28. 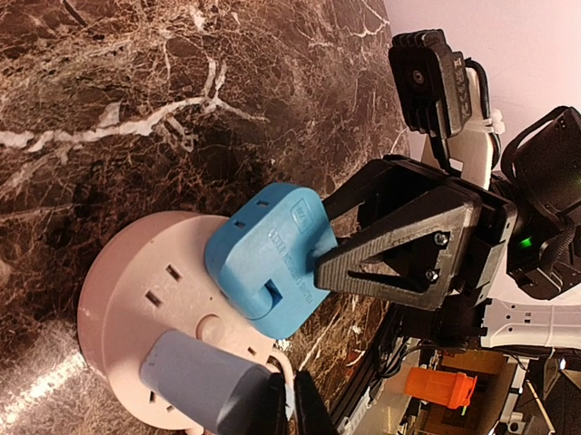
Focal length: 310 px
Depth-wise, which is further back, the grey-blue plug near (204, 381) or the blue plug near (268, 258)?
blue plug
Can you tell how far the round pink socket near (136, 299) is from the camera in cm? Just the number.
9.8
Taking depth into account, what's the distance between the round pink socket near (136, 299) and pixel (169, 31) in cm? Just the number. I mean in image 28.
12.4
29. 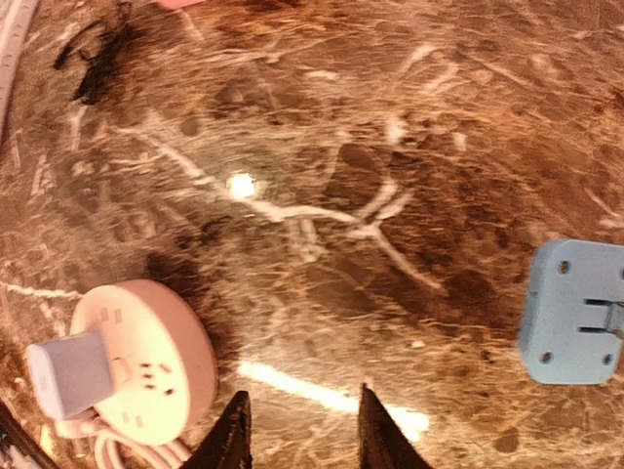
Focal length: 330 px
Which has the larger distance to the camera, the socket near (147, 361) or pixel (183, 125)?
pixel (183, 125)
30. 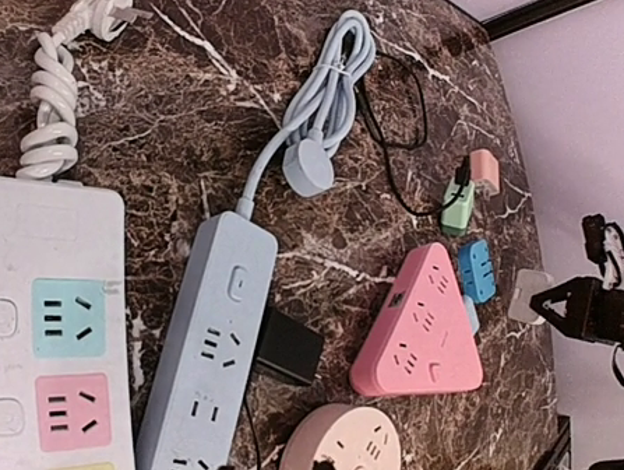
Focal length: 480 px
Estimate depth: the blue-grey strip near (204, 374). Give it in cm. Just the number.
23.4
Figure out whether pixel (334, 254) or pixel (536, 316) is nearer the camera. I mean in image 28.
pixel (334, 254)
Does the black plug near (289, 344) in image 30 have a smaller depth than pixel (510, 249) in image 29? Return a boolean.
false
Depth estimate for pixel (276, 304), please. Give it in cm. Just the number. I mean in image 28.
13.4
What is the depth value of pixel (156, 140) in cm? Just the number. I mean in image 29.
18.8
